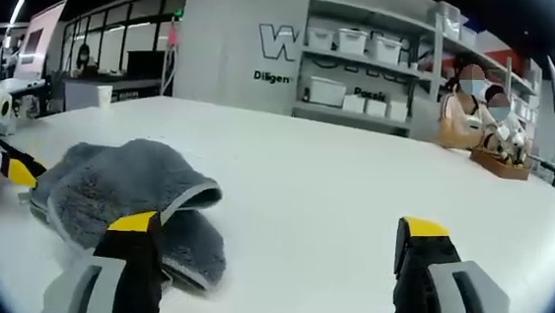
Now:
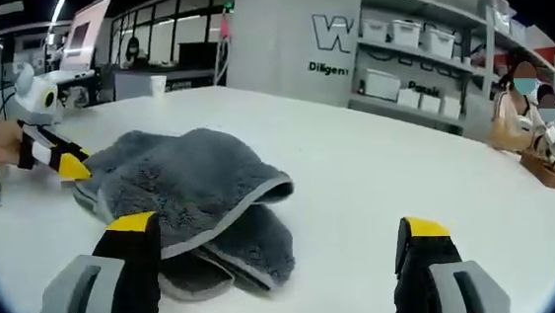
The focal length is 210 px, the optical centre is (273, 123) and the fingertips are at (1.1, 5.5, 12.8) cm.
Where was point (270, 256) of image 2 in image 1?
[200, 256]
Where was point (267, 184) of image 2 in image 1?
[193, 189]
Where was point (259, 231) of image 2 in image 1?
[189, 234]
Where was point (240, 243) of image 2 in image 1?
[172, 245]
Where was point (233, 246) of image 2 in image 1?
[167, 248]
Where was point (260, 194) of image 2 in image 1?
[186, 199]
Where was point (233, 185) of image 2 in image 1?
[162, 191]
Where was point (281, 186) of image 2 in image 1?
[207, 191]
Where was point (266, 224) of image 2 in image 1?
[196, 228]
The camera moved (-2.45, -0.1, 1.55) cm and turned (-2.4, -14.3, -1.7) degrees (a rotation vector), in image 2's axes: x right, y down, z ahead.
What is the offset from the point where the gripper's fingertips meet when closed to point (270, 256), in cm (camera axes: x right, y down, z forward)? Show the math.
Same point in image 1: (200, 256)
Lens distortion: too large to triangulate
Depth ~ 14.2 cm
Right of the camera ~ -0.2 cm
Down from the camera ~ 10.5 cm
Offset = (right, down, depth) - fingertips = (-0.2, 10.5, 14.2) - (1.1, 5.5, 12.8) = (-1.3, 5.0, 1.4) cm
Between the fingers? no
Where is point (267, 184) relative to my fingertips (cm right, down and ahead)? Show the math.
Same point in image 1: (193, 189)
Lens distortion: too large to triangulate
Depth ~ 16.9 cm
Right of the camera = (x - centre x) * depth / focal length = (267 - 273) * 16.9 / 210 = -0.5 cm
Down from the camera = (y - centre y) * depth / focal length = (184 - 123) * 16.9 / 210 = 4.9 cm
Offset = (right, down, depth) - fingertips = (-0.5, 4.9, 16.9) - (1.1, 5.5, 12.8) = (-1.6, -0.6, 4.1) cm
Between the fingers? no
